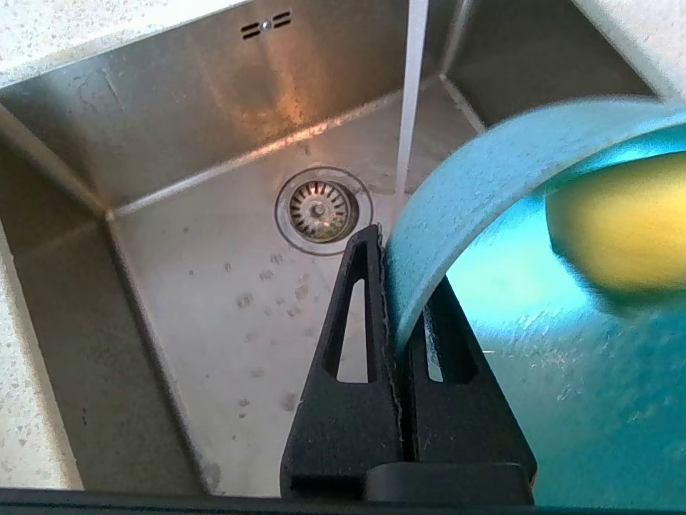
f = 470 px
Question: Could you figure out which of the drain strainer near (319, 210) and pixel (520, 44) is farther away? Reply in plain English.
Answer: Depth comparison of the drain strainer near (319, 210) and pixel (520, 44): the farther is the drain strainer near (319, 210).

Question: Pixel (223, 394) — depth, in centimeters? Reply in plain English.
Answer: Pixel (223, 394) is at a depth of 49.0 centimeters.

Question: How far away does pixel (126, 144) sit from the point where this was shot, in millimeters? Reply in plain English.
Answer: The depth of pixel (126, 144) is 485 millimeters.

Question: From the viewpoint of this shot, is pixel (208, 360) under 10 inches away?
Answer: nope

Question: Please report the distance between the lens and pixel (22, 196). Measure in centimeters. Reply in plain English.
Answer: The distance between the lens and pixel (22, 196) is 38.3 centimeters.

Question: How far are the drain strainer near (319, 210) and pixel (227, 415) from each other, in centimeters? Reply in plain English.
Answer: Between the drain strainer near (319, 210) and pixel (227, 415), the distance is 25.4 centimeters.

